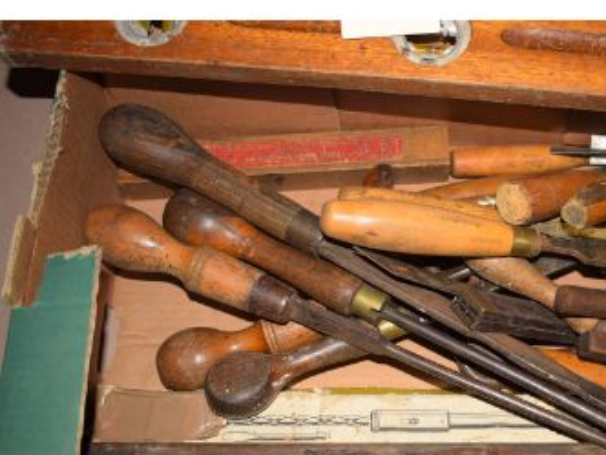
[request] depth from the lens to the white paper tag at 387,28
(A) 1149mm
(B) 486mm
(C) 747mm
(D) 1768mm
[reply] C
